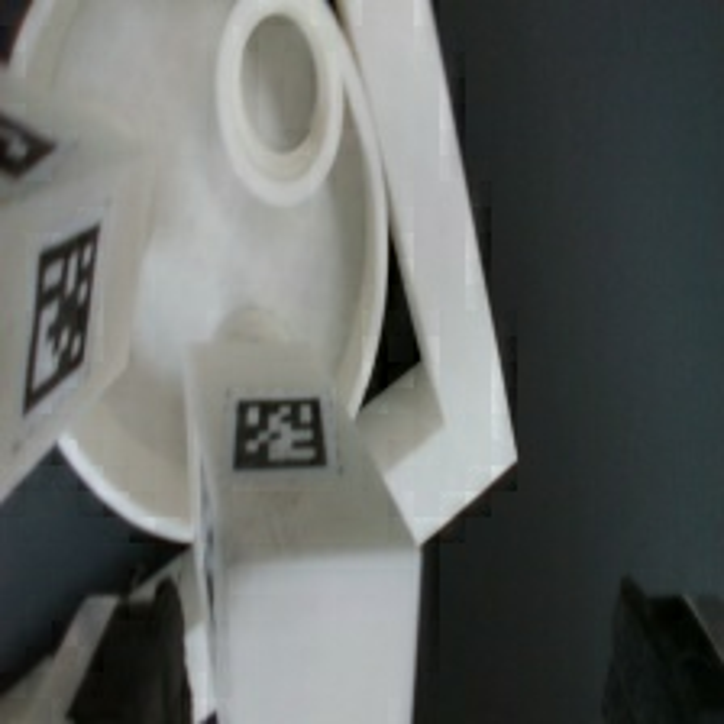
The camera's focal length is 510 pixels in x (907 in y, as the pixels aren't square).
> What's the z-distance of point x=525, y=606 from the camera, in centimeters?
22.1 centimeters
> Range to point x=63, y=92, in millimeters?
143 millimeters
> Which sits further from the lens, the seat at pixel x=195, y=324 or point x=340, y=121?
The seat at pixel x=195, y=324
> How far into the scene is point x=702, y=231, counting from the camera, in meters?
0.194 meters
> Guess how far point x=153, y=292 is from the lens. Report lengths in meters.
0.159 meters
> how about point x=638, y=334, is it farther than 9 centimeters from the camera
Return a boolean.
True
